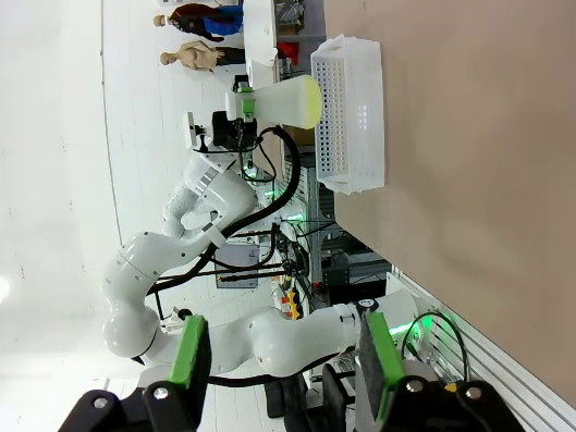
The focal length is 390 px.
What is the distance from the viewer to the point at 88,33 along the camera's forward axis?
4.10 metres

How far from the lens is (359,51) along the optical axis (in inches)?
25.23

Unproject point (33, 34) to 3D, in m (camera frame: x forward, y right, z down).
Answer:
(3.815, -3.149, -2.307)

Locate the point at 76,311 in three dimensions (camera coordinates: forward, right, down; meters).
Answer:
(4.701, -2.857, 1.293)

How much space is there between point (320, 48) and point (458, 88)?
37.0 centimetres

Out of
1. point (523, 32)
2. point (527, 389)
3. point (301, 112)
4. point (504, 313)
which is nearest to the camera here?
point (523, 32)

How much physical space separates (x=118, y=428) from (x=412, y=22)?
616mm

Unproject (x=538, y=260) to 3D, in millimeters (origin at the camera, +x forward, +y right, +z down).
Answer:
(350, 261, 45)

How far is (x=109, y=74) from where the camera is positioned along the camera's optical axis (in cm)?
433.7

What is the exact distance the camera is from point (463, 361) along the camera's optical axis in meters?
0.70

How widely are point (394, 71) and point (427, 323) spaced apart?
0.54m

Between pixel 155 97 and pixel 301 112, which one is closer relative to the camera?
pixel 301 112

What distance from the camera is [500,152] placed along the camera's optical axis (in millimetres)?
399

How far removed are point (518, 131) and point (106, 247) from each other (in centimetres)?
510.4

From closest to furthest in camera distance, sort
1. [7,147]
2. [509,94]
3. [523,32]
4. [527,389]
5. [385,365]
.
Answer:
[385,365]
[523,32]
[509,94]
[527,389]
[7,147]

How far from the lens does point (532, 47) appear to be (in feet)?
1.04

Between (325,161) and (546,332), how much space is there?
0.62 m

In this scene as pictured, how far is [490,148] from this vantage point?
0.41 metres

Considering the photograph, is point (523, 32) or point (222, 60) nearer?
point (523, 32)

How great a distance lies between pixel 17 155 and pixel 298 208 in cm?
406.6

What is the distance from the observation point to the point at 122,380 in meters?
3.67

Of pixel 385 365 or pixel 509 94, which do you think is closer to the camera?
pixel 385 365

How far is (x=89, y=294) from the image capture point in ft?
15.54
